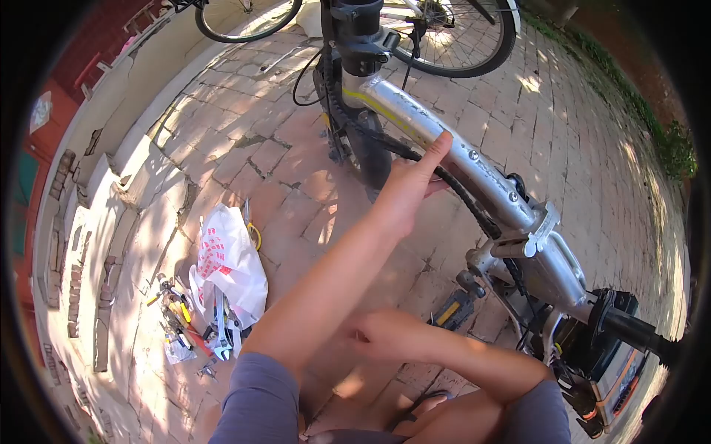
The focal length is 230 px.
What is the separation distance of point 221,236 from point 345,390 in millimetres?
569

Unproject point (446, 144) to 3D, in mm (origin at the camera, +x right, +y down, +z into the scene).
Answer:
(96, -92, 219)

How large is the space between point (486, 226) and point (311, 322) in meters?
0.272

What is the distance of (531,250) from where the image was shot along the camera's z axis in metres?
0.189

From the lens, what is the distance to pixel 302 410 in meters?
0.555

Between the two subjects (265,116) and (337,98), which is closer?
(337,98)

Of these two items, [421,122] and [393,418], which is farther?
[393,418]

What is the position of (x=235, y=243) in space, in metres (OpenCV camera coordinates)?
(-0.315, 0.034, 0.529)

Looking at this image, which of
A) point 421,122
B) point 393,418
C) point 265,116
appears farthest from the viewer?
point 265,116

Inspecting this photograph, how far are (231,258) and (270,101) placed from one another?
2.349ft

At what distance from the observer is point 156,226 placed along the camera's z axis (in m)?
0.698

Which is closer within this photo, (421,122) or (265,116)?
(421,122)

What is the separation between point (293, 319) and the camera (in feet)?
0.734

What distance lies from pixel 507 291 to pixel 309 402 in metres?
0.658

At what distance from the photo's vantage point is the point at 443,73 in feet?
2.627

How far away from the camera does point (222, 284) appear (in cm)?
52.7

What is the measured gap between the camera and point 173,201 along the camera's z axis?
719 millimetres

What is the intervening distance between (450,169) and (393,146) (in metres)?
0.116

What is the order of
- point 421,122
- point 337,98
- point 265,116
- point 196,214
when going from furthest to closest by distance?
1. point 265,116
2. point 196,214
3. point 337,98
4. point 421,122

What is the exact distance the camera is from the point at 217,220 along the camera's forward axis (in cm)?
49.3

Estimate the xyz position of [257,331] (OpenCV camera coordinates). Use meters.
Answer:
(-0.115, 0.118, 0.225)

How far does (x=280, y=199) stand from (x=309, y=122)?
32.4cm

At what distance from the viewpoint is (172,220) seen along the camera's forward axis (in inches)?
27.77
